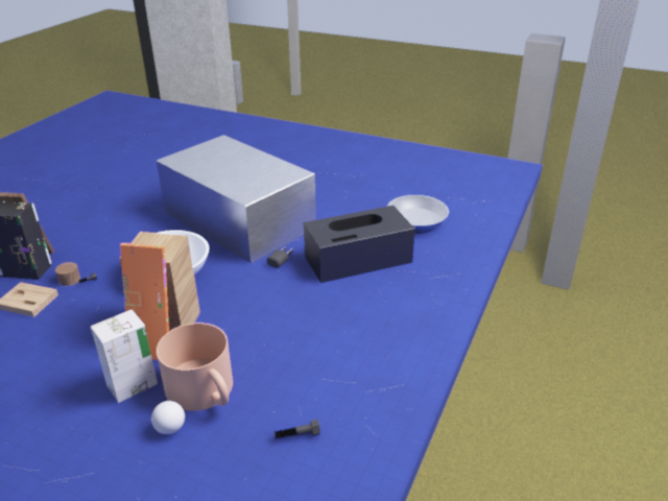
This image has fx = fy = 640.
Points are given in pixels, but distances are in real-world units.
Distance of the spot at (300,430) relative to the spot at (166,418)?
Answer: 14 cm.
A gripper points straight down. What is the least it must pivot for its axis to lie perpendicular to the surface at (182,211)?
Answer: 90 degrees.
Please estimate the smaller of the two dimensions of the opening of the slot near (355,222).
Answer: 3 cm.
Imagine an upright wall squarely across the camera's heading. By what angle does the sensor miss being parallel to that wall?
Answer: 33 degrees.
